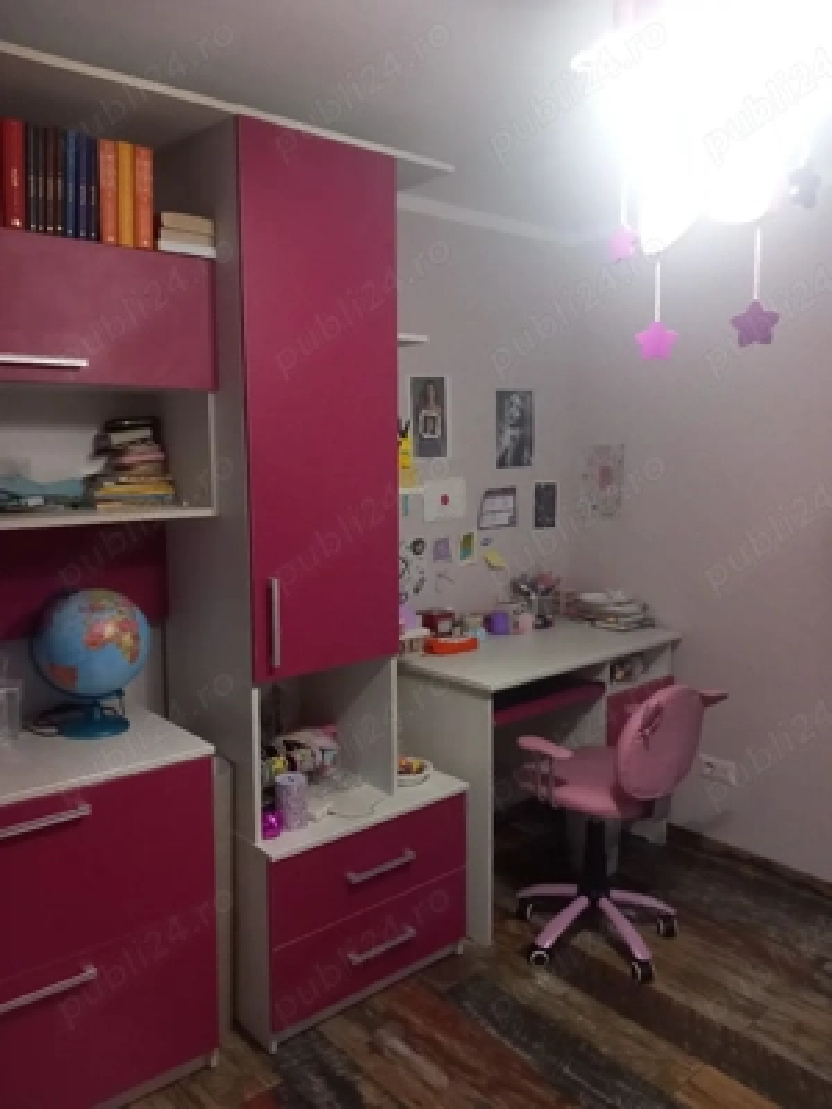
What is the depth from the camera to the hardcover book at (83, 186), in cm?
187.9
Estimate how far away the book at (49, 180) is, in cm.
181.9
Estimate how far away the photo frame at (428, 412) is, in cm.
296.6
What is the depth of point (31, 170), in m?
1.784
